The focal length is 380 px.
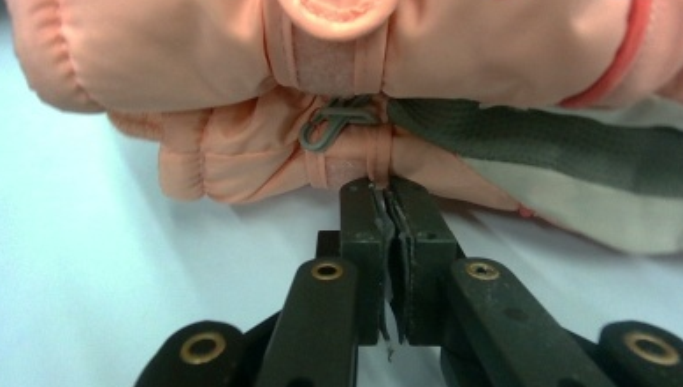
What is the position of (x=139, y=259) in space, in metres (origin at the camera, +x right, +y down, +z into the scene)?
(-0.070, 0.023, 0.132)

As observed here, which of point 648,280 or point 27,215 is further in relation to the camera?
point 27,215

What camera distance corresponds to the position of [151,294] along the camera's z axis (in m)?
0.13

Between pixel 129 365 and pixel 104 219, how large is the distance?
2.16 inches

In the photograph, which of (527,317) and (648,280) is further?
(648,280)

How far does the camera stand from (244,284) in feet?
0.40

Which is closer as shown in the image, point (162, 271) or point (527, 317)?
point (527, 317)

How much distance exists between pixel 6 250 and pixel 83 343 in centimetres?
5.2

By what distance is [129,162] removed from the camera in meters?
0.15

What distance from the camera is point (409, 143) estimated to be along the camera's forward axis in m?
0.10

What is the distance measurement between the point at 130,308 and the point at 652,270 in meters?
0.15

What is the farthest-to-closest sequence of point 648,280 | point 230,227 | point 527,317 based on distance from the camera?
point 230,227
point 648,280
point 527,317

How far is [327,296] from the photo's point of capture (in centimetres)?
6.1

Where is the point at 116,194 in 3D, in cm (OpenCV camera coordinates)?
(-8.6, 0.0, 14.7)

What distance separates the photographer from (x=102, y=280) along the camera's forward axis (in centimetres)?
13.1

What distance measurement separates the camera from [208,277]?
4.96 inches

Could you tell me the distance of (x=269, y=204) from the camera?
0.441ft

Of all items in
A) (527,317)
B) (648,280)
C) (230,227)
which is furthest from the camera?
(230,227)

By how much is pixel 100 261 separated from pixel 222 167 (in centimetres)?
7.1

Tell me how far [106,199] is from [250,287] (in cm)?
7.1

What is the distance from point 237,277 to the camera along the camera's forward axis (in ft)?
0.41

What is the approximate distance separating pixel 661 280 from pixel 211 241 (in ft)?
0.43

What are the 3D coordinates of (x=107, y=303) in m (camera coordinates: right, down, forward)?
(-0.077, 0.036, 0.127)
